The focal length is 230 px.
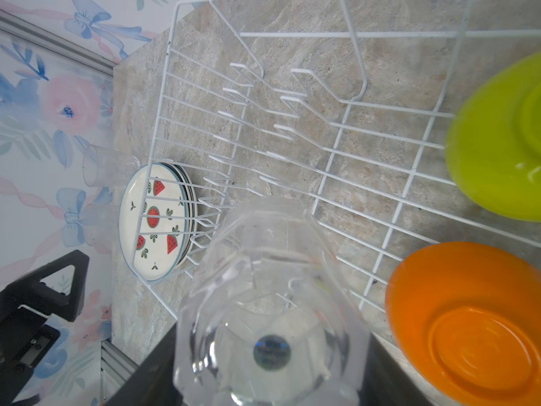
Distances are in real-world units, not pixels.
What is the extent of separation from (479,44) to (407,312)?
22.9 cm

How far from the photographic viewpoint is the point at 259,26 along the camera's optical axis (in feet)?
1.121

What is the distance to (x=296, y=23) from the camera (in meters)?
0.309

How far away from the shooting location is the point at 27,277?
0.214 m

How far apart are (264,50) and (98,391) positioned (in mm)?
911

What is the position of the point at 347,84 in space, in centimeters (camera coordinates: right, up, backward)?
(9.0, 13.2, -27.1)

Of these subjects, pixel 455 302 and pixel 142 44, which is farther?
pixel 142 44

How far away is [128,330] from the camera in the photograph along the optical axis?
554 millimetres

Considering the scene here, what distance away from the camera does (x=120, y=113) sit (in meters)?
0.588

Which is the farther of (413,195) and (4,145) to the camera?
(4,145)

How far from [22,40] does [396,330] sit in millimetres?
850

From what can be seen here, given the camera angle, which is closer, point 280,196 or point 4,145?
point 280,196

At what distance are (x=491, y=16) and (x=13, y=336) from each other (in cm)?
50.4

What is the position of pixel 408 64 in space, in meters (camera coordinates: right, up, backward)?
(0.142, 0.134, -0.237)

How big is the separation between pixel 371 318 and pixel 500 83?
223 mm

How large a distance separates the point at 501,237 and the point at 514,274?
5.7 cm

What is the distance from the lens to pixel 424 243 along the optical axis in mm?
229

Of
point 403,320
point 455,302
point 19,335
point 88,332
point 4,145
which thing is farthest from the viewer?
point 88,332

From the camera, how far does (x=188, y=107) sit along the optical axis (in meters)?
0.434

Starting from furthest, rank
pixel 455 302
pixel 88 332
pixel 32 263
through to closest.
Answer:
pixel 88 332 > pixel 32 263 > pixel 455 302

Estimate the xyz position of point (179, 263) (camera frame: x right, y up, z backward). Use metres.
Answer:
(-0.161, -0.099, -0.396)

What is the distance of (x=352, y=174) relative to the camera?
267 mm

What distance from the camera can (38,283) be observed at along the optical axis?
0.732ft
